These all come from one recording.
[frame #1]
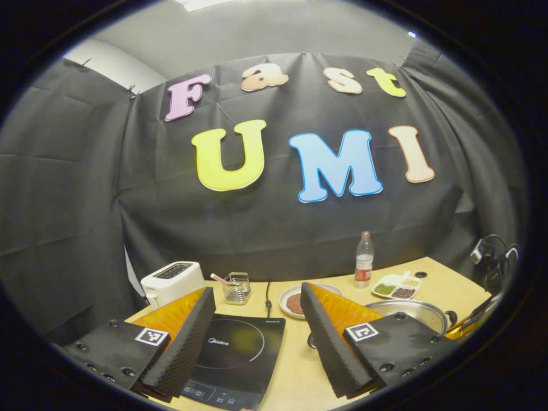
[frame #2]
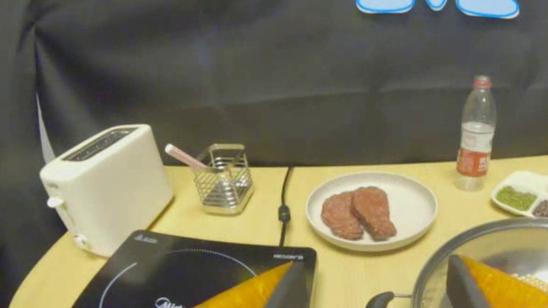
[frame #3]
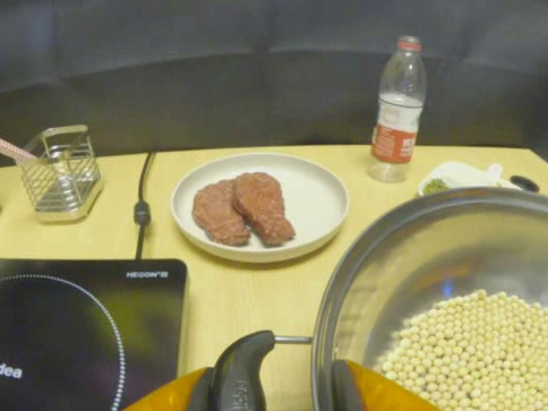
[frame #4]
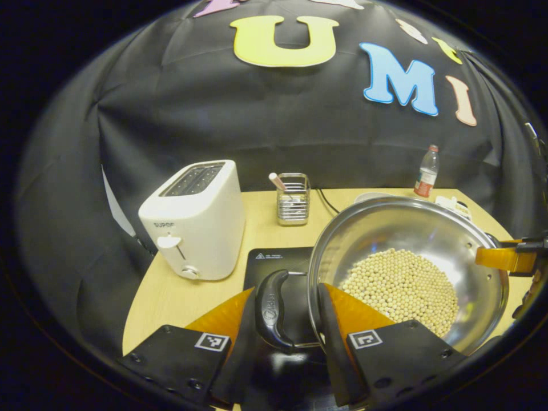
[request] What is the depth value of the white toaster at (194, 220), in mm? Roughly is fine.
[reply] 228
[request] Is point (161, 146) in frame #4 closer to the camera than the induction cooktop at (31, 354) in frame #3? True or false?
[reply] False.
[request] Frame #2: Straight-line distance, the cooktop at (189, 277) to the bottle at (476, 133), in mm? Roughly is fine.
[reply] 510
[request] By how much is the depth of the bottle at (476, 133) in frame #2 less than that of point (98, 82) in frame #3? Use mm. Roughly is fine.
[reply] 82
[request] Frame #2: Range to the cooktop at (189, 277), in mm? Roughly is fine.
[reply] 324
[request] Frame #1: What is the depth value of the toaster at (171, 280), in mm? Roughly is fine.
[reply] 446
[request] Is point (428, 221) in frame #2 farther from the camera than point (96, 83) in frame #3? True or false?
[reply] False.
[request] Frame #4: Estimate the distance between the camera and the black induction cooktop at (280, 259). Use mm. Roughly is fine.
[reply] 286
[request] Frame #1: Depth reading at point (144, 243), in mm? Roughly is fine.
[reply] 767
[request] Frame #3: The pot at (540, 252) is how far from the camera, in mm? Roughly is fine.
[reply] 228
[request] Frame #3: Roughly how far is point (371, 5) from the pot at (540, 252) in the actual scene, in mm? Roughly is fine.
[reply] 492
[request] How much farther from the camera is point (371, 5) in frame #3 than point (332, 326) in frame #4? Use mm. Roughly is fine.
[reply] 420
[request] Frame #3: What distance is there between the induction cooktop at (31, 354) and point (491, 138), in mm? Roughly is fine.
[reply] 828
